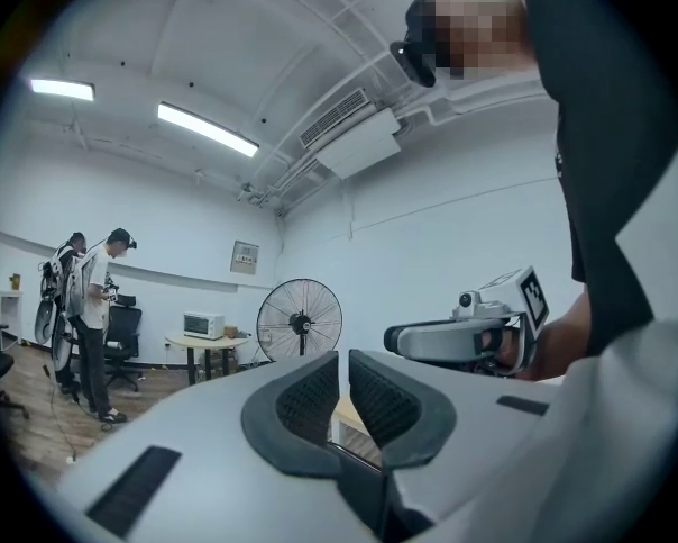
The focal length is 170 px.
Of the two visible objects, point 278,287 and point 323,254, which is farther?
point 323,254

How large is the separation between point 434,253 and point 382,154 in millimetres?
1311

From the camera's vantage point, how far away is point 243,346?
2.73 metres

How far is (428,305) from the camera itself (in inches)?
55.87

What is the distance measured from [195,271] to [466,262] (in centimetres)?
361.8

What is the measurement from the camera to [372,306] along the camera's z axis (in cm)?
182.7

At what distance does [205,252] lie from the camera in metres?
2.47

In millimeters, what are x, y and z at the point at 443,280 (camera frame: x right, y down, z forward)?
(931, 80, 1357)

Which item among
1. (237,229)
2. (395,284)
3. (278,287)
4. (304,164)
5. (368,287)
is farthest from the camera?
(237,229)

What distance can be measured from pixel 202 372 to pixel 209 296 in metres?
1.25

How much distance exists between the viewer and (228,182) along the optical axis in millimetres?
2523

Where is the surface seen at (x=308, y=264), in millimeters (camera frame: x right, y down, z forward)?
(-510, -112, 2771)

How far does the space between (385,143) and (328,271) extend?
1.77m

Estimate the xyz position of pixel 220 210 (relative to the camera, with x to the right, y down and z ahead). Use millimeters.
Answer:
(-2169, -1108, 2659)

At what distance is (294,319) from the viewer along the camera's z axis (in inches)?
56.32

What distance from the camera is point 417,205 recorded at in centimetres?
163.9

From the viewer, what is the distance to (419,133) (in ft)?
5.58

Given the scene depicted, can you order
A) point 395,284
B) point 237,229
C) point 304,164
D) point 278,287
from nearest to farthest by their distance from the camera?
point 278,287, point 395,284, point 304,164, point 237,229

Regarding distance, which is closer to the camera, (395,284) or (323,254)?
(395,284)

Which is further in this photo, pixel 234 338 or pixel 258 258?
pixel 258 258

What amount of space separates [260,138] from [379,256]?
94.10 inches

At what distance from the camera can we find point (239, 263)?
9.555ft

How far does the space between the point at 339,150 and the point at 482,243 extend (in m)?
1.78
